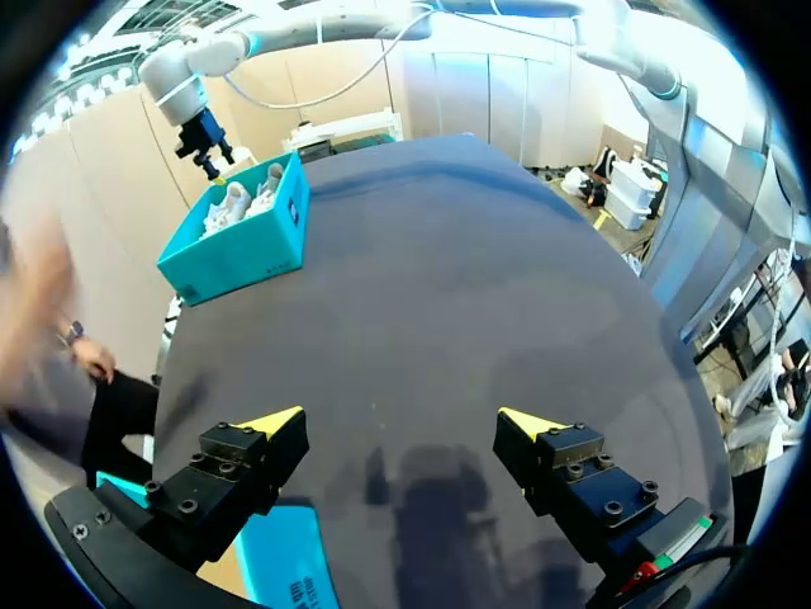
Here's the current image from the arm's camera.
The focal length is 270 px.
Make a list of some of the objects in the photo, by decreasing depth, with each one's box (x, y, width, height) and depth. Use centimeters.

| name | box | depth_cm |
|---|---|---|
| white plastic bag | [561, 166, 27, 31] | 192.3 |
| white sneaker | [257, 162, 27, 36] | 58.4 |
| white sneaker | [222, 183, 29, 42] | 55.3 |
| white sneaker | [201, 204, 27, 35] | 51.5 |
| white sneaker | [245, 190, 30, 28] | 50.9 |
| teal plastic bin | [157, 152, 153, 154] | 42.6 |

